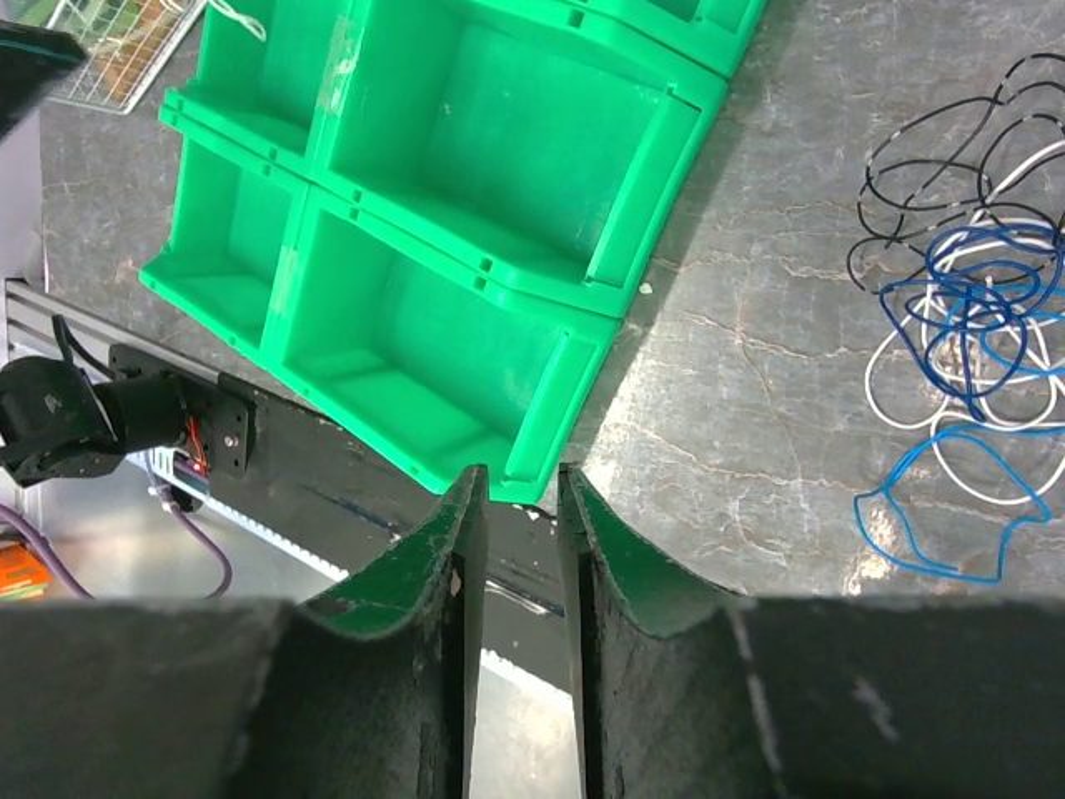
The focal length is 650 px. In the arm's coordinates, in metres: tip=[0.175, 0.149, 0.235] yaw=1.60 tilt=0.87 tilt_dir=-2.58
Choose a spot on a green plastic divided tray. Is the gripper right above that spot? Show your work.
Green plastic divided tray: pixel (453, 370)
Going straight down, the gripper lands at: (739, 374)
Offset right in the image ≈ -0.182 m
Offset up in the image ≈ -0.008 m
Image right, in the arm's axes = (cos(yaw), sin(yaw)) = (cos(1.60), sin(1.60)) = (-0.029, 1.000)
Image up, in the arm's axes = (-sin(yaw), cos(yaw)) = (-1.000, -0.029)
Move = offset right × image right + offset up × image up = -0.182 × (-0.029, 1.000) + (-0.008) × (-1.000, -0.029) = (0.013, -0.182) m
New position = tip + move = (0.175, 0.149) + (0.013, -0.182) = (0.188, -0.033) m
Length of the move = √(0.013² + (-0.182)²) = 0.182 m
Lined up (within 0.02 m)? 0.182 ≥ 0.02, so no
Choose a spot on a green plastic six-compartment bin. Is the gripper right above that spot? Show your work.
Green plastic six-compartment bin: pixel (460, 170)
Going straight down, the gripper lands at: (739, 374)
Offset right in the image ≈ -0.171 m
Offset up in the image ≈ 0.116 m
Image right, in the arm's axes = (cos(yaw), sin(yaw)) = (cos(1.60), sin(1.60)) = (-0.029, 1.000)
Image up, in the arm's axes = (-sin(yaw), cos(yaw)) = (-1.000, -0.029)
Move = offset right × image right + offset up × image up = -0.171 × (-0.029, 1.000) + 0.116 × (-1.000, -0.029) = (-0.111, -0.174) m
New position = tip + move = (0.175, 0.149) + (-0.111, -0.174) = (0.064, -0.025) m
Length of the move = √((-0.111)² + (-0.174)²) = 0.206 m
Lined up (within 0.02 m)? 0.206 ≥ 0.02, so no
